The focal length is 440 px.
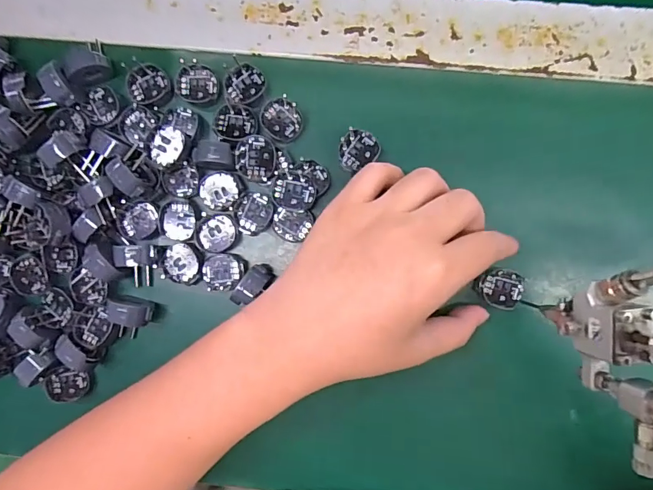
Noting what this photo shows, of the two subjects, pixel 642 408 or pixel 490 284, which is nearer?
pixel 642 408

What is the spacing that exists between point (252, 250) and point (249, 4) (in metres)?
0.168

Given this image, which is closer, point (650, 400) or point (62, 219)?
point (650, 400)

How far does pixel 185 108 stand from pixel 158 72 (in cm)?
3.1

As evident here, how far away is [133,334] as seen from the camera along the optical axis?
305 mm

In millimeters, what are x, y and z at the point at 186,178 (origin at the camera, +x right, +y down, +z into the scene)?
(-93, -45, 293)

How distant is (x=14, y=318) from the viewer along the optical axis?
0.284 metres

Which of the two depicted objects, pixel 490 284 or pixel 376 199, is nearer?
pixel 376 199

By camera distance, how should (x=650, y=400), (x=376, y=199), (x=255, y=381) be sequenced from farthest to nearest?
(x=376, y=199) > (x=255, y=381) > (x=650, y=400)

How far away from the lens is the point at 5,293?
29.7 cm

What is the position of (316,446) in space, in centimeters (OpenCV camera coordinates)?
(-0.7, 14.4, 31.6)

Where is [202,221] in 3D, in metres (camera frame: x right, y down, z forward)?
(-0.083, -0.016, 0.294)

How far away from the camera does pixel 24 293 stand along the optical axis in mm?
300

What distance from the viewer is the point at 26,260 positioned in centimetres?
29.9

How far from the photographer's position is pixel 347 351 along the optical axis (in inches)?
8.87

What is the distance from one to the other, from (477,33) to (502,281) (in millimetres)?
164

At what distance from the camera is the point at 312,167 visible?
11.42 inches

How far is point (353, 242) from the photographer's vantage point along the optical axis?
9.33 inches

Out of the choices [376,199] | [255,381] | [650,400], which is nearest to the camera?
[650,400]

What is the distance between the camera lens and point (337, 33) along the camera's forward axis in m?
0.298

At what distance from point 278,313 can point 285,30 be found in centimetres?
19.2

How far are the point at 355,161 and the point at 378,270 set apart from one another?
0.095m

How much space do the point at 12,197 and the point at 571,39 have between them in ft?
1.244
